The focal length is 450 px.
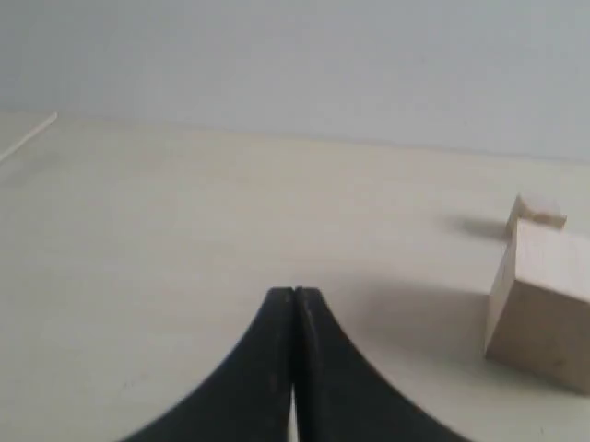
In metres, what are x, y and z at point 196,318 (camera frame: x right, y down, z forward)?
(-0.078, 0.096, 0.370)

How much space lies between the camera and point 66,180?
0.541 meters

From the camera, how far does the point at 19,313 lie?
362 mm

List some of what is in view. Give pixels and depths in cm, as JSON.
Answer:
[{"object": "large cube", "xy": [544, 304], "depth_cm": 31.5}, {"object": "tiny cube", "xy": [535, 213], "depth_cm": 47.6}]

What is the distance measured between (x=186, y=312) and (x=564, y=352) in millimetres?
286

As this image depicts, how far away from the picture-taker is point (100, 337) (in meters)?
0.348

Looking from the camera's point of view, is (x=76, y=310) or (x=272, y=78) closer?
(x=76, y=310)

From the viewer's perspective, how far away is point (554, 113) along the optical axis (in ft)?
2.146

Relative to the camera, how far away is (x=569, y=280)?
0.318 meters

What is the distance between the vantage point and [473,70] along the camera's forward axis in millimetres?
628

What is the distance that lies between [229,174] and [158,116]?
0.603 ft

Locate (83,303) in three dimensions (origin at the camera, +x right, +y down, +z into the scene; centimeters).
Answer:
(-17.2, 8.5, 37.6)

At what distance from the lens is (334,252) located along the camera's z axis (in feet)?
1.500

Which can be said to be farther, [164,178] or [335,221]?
[164,178]

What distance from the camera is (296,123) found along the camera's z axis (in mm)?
678

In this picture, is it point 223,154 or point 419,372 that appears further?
point 223,154

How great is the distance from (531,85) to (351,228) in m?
0.356

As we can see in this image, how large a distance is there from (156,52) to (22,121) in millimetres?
229
